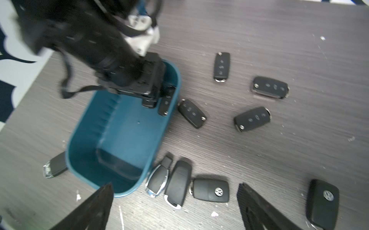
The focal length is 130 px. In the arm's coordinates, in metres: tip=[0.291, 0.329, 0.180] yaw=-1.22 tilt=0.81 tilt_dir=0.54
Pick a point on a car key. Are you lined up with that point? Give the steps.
Car key: at (166, 102)
Spot straight below the gripper: (196, 173)
Gap right in the image ≈ -0.058 m
Gap up in the image ≈ 0.135 m
Image right, in the arm's axes = (cos(yaw), sin(yaw)) = (cos(-1.22), sin(-1.22)) = (0.344, -0.939)
Image up, in the arm's axes = (-sin(yaw), cos(yaw)) = (0.939, 0.344)
Move = gap right · image right + gap up · image up = -0.058 · (0.344, -0.939) + 0.135 · (0.939, 0.344) = (0.107, 0.101) m
Target = tip + move = (0.291, 0.329) + (0.107, 0.101) = (0.398, 0.430) m
Length of the move = √(0.107² + 0.101²) = 0.147 m
Lined up (within 0.02 m)? 0.147 ≥ 0.02, so no
